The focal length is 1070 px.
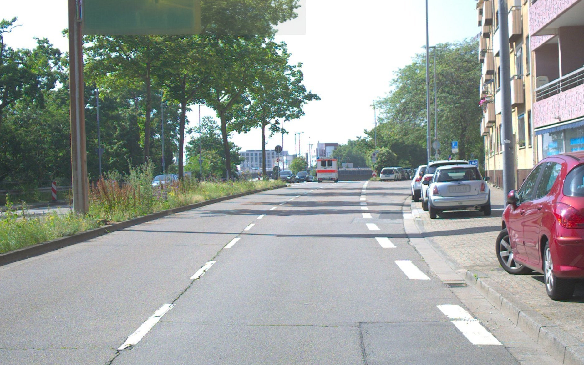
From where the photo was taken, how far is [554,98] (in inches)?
1531

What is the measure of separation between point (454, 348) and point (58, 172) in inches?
2748

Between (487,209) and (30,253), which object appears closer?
(30,253)

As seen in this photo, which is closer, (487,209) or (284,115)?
(487,209)

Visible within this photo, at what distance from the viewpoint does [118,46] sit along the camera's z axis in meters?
39.8

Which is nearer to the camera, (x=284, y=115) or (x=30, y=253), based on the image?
(x=30, y=253)

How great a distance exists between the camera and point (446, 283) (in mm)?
14452

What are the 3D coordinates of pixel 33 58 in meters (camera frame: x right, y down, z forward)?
(-14.57, -6.96, 60.43)

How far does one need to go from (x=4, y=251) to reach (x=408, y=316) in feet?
30.4

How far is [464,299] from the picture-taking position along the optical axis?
12679 mm

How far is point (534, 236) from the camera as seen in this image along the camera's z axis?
1214 cm

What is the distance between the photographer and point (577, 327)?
9.47 meters

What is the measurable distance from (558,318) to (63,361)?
453 centimetres

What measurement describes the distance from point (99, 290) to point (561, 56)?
93.9 ft

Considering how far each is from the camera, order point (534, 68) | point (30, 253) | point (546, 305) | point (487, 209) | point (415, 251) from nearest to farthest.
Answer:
point (546, 305) → point (30, 253) → point (415, 251) → point (487, 209) → point (534, 68)

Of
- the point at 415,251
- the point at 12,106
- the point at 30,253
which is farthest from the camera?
the point at 12,106

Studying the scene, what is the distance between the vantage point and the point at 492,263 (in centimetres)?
1688

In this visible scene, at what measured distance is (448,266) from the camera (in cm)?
1699

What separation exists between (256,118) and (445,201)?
51538 millimetres

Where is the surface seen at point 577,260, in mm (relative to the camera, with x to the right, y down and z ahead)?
(2757, 748, 10365)

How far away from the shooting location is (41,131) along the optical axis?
6923 cm

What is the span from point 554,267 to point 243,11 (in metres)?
17.3

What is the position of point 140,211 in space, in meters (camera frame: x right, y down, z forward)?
(-4.44, 0.85, 31.37)
